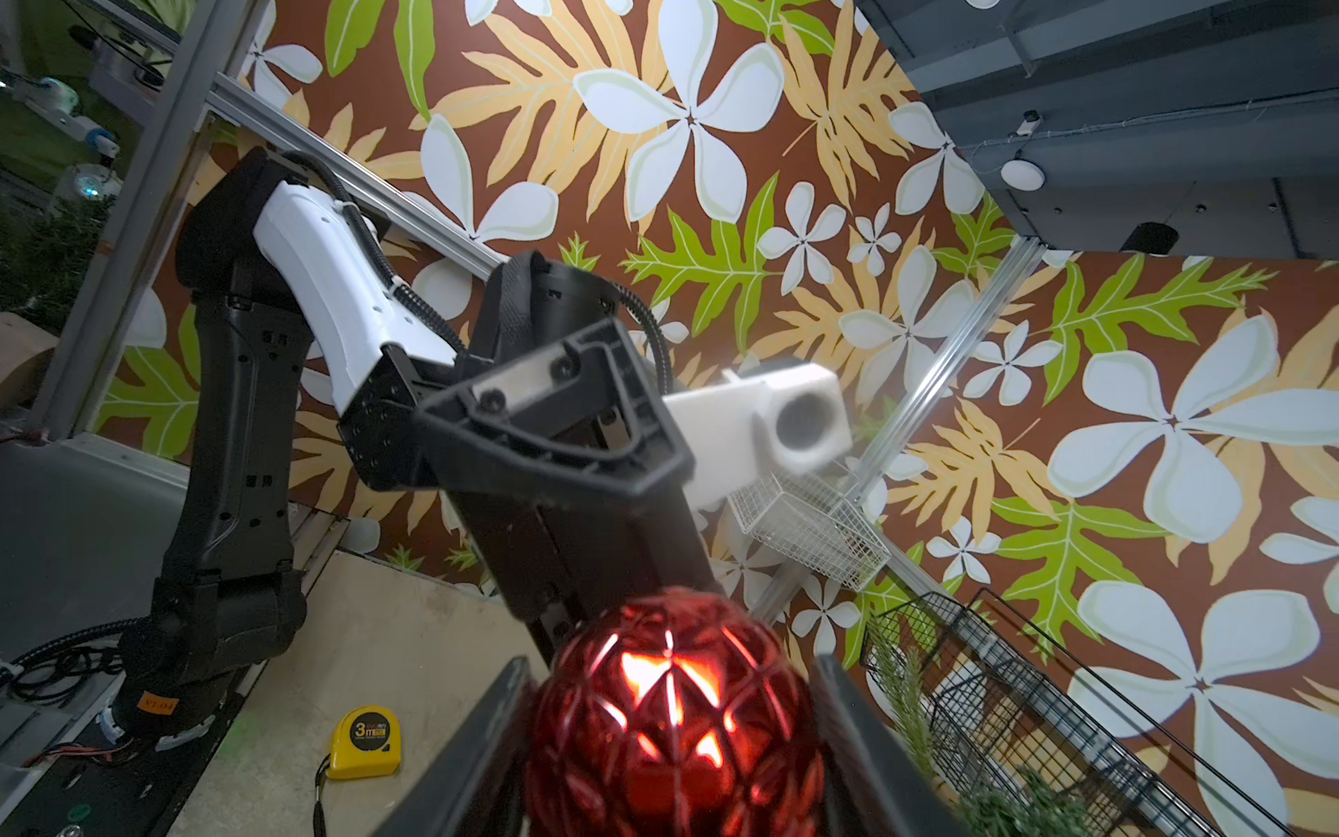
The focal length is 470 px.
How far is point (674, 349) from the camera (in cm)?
70.7
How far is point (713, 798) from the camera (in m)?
0.066
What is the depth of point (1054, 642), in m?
0.543
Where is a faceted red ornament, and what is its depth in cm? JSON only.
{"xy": [671, 734], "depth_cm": 6.9}
